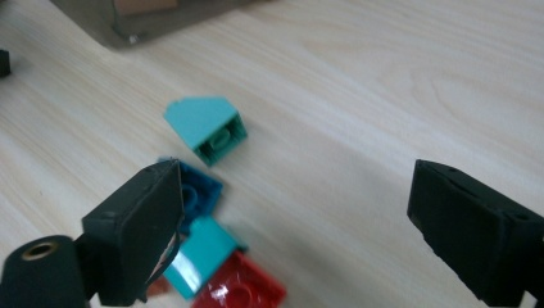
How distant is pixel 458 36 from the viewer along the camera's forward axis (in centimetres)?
18.9

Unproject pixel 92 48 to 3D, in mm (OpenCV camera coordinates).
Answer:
(-141, -83, 218)

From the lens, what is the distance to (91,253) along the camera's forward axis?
6.1 centimetres

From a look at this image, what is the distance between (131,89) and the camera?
0.20 metres

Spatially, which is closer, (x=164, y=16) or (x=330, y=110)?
(x=330, y=110)

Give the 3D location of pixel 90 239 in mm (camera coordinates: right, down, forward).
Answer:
(-40, 19, 61)

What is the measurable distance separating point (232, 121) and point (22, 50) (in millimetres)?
203

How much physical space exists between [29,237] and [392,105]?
0.777 ft

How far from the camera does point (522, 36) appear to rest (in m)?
0.18

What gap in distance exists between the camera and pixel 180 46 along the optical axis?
0.686 feet

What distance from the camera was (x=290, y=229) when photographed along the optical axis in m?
0.15

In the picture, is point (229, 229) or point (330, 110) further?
point (330, 110)

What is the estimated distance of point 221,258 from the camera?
123 mm

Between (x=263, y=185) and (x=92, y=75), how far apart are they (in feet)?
0.52

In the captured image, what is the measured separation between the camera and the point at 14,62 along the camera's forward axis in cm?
22.2

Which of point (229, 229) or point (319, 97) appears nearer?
point (229, 229)

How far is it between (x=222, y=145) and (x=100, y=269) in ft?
0.35

